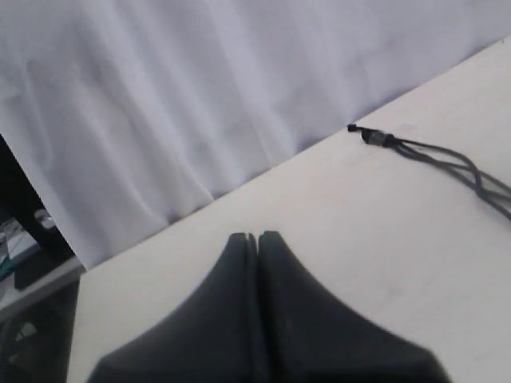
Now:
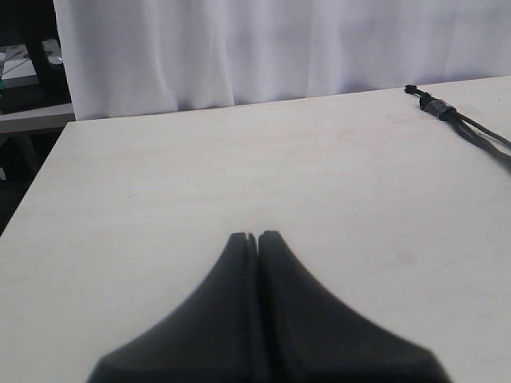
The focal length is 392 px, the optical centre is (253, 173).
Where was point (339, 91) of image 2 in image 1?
[296, 151]
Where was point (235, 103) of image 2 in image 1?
[214, 198]
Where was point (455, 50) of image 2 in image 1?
[374, 81]
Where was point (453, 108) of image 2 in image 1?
[391, 135]
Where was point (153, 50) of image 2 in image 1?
[130, 188]
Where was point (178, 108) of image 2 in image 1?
[168, 223]
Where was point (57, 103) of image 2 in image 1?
[64, 260]
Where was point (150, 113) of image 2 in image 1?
[147, 238]
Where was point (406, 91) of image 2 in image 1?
[349, 130]
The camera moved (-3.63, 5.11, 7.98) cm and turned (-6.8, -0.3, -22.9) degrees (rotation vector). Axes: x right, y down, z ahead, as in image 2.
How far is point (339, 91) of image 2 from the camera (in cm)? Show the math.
Same point in image 1: (296, 151)
Lens distortion: small
Without the rotation = (296, 151) rotated by (6.8, 0.3, 22.9) degrees = (313, 124)
Disparity in y = 124 − 91 = 33 px
Pixels from centre = 124 − 173 = -49 px
Depth = (focal length × move down − pixels from centre × move ahead) / disparity = (392 × 5.11 − (-49) × 7.98) / 33 = (2003.12 − (-391.02)) / 33 = 2394.14 / 33 = 72.5 cm
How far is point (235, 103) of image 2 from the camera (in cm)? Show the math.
Same point in image 1: (214, 198)
Lens distortion: small
Without the rotation = (214, 198) rotated by (6.8, 0.3, 22.9) degrees = (218, 136)
Disparity in y = 136 − 103 = 33 px
Pixels from centre = 136 − 173 = -37 px
Depth = (focal length × move down − pixels from centre × move ahead) / disparity = (392 × 5.11 − (-37) × 7.98) / 33 = (2003.12 − (-295.26)) / 33 = 2298.38 / 33 = 69.6 cm
